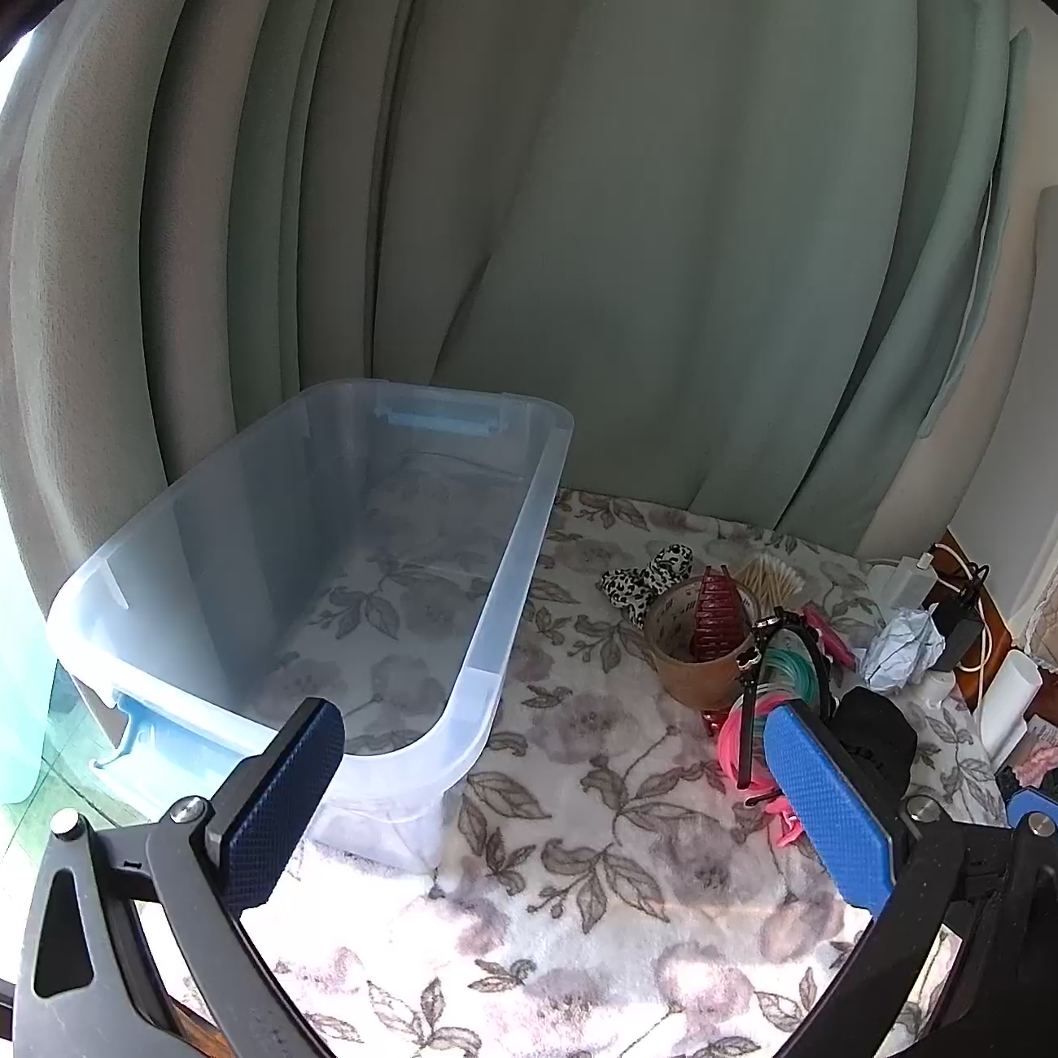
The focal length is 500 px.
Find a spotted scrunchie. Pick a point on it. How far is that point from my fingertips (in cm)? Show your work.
Where the fingertips would meet: pixel (548, 690), depth ≈ 13.1 cm
Spotted scrunchie: pixel (632, 589), depth ≈ 41.1 cm
Ahead = object depth − fingertip depth = 41.1 − 13.1 = 28.0 cm
Right of the fingertips ≈ 6.9 cm
Down from the fingertips ≈ -1.0 cm
Total distance = √(ahead² + right² + down²) = √(28.0² + 6.9² + (-1.0)²) = 28.9 cm
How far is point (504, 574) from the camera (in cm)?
19.4
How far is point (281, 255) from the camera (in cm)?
29.7
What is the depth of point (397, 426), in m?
0.365
